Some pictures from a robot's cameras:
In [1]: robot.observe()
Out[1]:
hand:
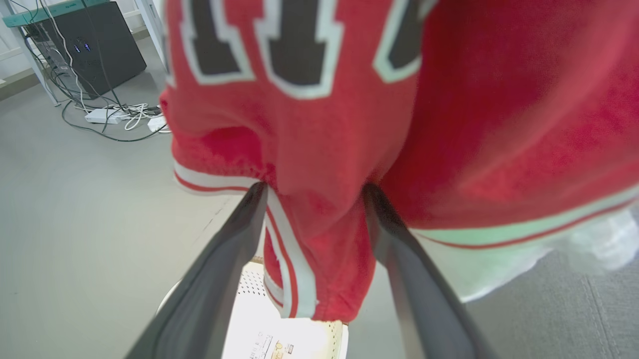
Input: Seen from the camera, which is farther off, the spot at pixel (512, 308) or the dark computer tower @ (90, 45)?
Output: the dark computer tower @ (90, 45)
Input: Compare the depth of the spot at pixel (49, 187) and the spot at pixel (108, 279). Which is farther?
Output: the spot at pixel (49, 187)
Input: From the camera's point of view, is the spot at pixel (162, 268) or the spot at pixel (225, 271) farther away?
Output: the spot at pixel (162, 268)
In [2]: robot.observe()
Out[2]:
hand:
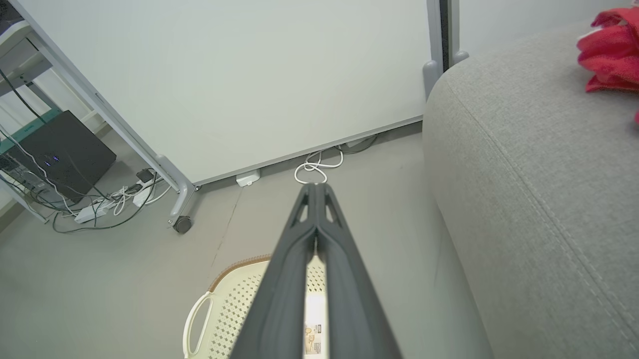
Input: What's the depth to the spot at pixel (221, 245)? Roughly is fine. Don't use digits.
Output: seventy-eight centimetres
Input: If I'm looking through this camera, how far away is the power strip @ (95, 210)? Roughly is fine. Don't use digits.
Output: one hundred twenty-eight centimetres
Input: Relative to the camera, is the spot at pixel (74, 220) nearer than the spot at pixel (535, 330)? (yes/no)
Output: no
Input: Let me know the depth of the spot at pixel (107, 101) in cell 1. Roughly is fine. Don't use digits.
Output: one hundred forty-one centimetres
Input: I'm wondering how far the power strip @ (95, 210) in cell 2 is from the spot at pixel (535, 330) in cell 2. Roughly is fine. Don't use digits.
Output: one hundred seventy-seven centimetres
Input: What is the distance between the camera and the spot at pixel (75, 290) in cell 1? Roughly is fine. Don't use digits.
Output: fifty-eight centimetres
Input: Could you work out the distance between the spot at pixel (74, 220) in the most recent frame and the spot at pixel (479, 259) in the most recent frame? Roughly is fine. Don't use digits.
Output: one hundred ninety-one centimetres
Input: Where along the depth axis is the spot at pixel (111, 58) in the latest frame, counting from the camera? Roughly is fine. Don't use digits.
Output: sixty-five centimetres
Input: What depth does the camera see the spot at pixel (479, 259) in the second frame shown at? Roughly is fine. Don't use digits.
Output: twenty-eight centimetres
